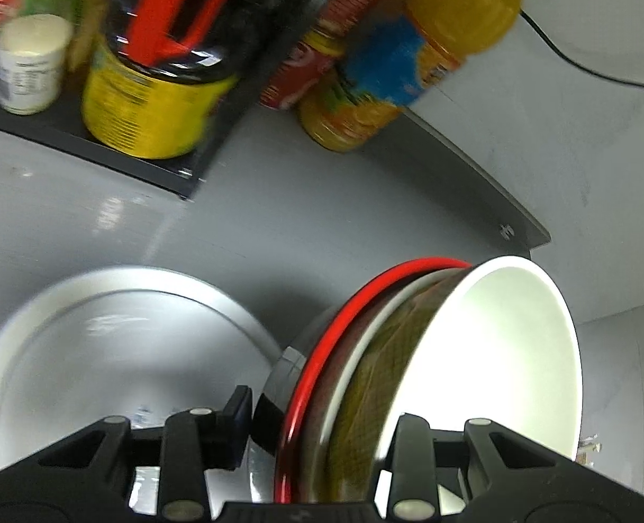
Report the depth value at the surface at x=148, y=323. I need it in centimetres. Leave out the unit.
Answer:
21.5
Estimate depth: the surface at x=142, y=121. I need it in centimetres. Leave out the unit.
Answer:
21.2
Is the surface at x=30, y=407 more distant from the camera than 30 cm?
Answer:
No
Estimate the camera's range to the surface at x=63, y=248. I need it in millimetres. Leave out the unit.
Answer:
217
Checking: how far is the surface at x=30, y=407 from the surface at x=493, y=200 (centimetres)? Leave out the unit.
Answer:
58.6
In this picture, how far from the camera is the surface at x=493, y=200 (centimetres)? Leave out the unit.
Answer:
54.3
